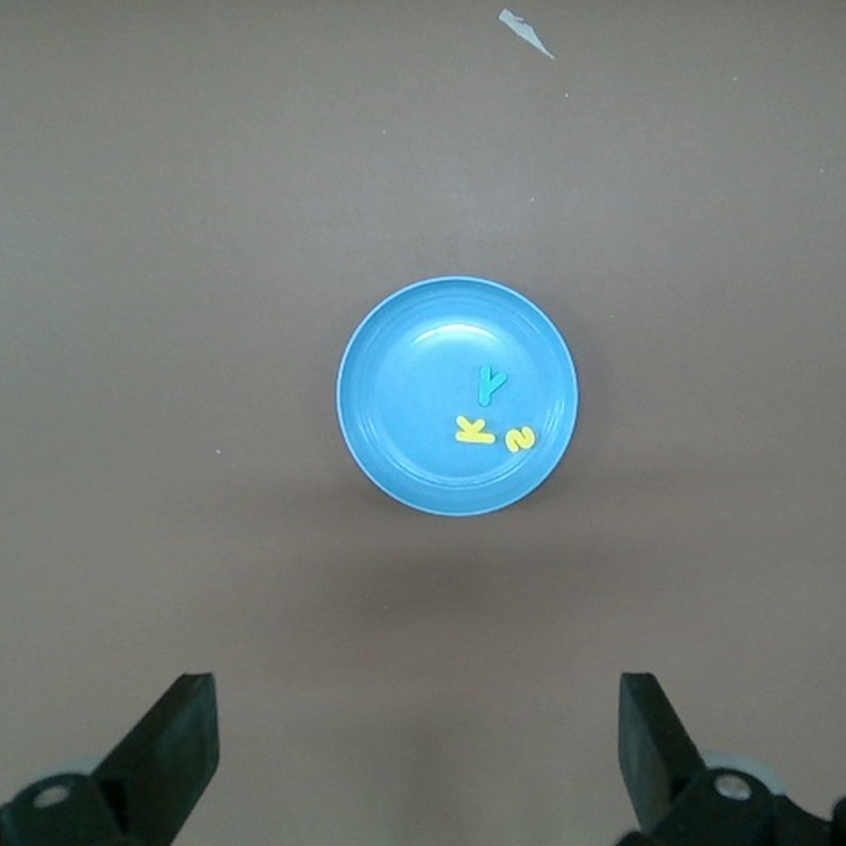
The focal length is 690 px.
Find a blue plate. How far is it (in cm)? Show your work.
Location: (455, 383)
Edge pixels: (339, 396), (577, 396)
Size in pixels = 577 - 339 = 238 px
True size ≈ 19.5 cm
Depth = focal length * true size / size in pixels = 690 * 19.5 / 238 = 56.5 cm
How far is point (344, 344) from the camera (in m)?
0.579
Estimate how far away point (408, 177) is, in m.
0.557
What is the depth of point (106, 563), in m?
0.612
